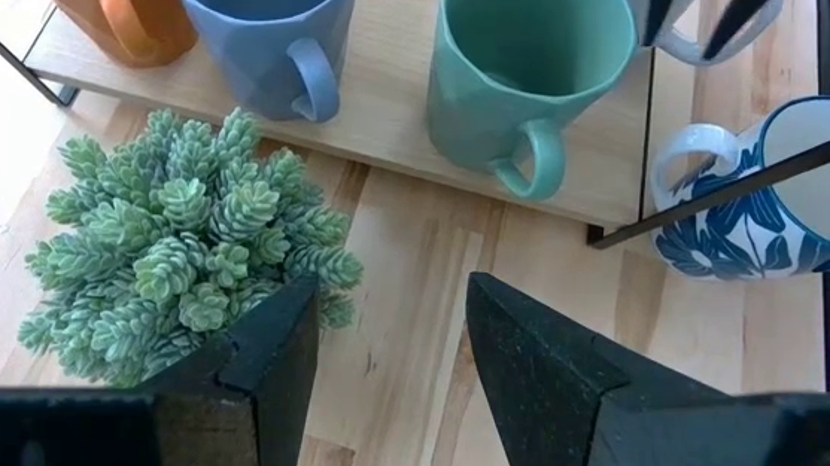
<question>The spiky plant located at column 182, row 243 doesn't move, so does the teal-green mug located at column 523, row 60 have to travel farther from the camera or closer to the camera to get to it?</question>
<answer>closer</answer>
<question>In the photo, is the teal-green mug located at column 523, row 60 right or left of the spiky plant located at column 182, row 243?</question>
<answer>right</answer>
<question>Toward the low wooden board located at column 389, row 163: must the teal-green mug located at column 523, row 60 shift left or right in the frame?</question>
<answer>left</answer>
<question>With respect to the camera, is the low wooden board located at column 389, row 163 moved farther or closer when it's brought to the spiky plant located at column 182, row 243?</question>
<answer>closer</answer>
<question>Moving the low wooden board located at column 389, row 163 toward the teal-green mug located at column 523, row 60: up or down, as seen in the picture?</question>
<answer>up</answer>
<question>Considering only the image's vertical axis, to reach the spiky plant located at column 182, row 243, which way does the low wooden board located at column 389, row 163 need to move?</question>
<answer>down</answer>
